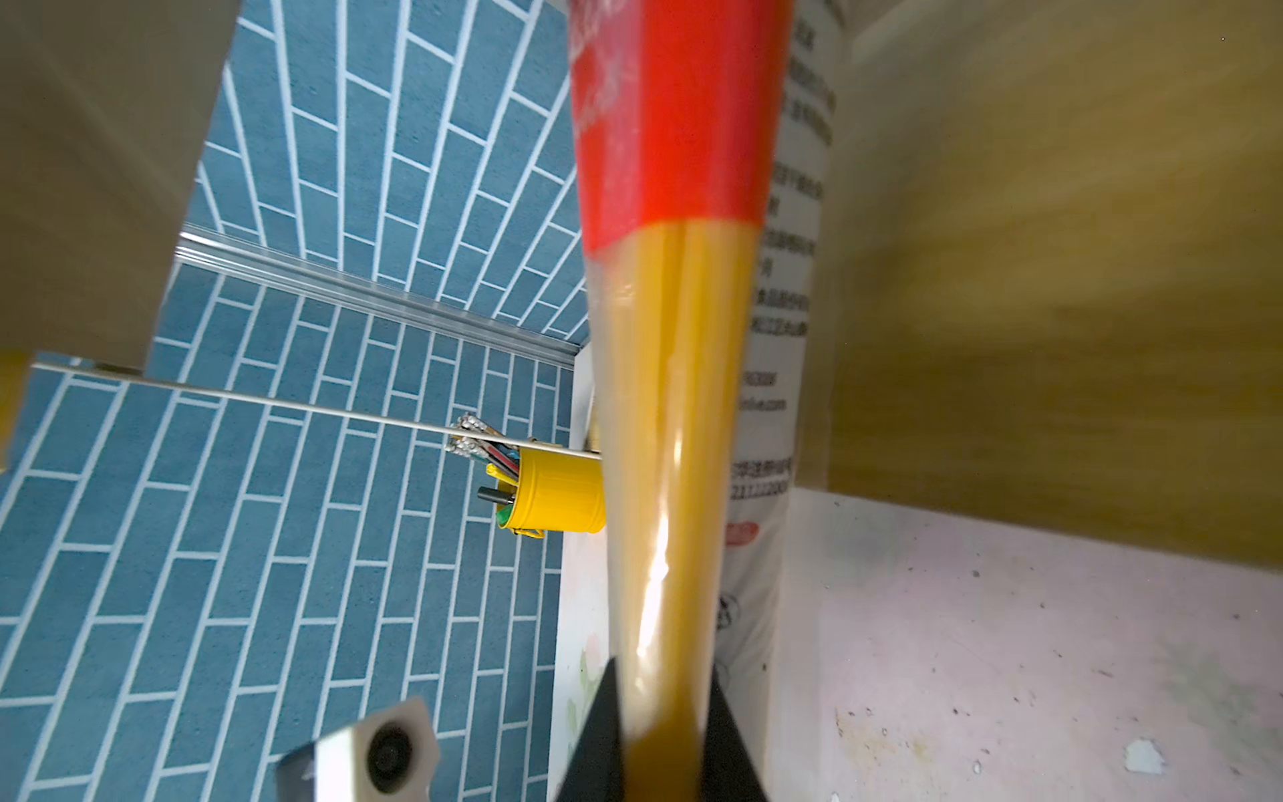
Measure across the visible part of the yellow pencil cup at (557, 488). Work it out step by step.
True size: about 8.0 cm
Edge pixels: (555, 529), (559, 454)
Apparent size = sqrt((559 - 555)^2 + (529 - 454)^2) = 75 px
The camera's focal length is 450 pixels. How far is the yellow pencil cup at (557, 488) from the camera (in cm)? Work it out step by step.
Depth = focal length * true size / apparent size = 450 * 8.0 / 75 = 48.0 cm
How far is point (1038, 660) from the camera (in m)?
0.19
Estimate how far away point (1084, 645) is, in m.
0.18
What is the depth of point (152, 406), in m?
0.48
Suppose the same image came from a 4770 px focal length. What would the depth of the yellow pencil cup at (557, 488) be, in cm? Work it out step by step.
Depth = focal length * true size / apparent size = 4770 * 8.0 / 75 = 508.8 cm
